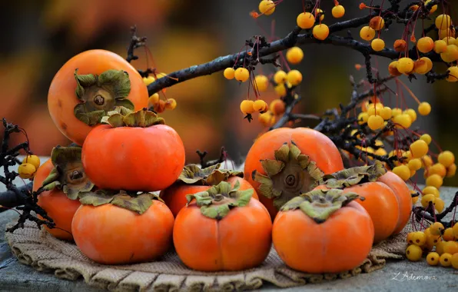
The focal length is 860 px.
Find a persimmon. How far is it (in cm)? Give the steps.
Location: (133, 153)
Edge pixels: (82, 154), (184, 152)
Size in pixels = √((184 − 82)² + (154 − 152)²) = 102 px
Actual size ≈ 7.5 cm
Depth = focal length × actual size ÷ size in pixels = 860 × 7.5 ÷ 102 = 63.2 cm
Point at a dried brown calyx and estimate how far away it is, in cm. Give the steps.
Location: (320, 203)
Edge pixels: (280, 209), (363, 197)
Size in pixels = √((363 − 280)² + (209 − 197)²) = 84 px
Actual size ≈ 5.7 cm
Depth = focal length × actual size ÷ size in pixels = 860 × 5.7 ÷ 84 = 58.4 cm
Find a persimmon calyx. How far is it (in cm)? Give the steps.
Location: (119, 200)
Edge pixels: (80, 197), (161, 200)
Size in pixels = √((161 − 80)² + (200 − 197)²) = 81 px
Actual size ≈ 5.9 cm
Depth = focal length × actual size ÷ size in pixels = 860 × 5.9 ÷ 81 = 62.6 cm
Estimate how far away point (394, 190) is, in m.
0.66
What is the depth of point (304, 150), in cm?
69.0
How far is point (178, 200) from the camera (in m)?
0.67
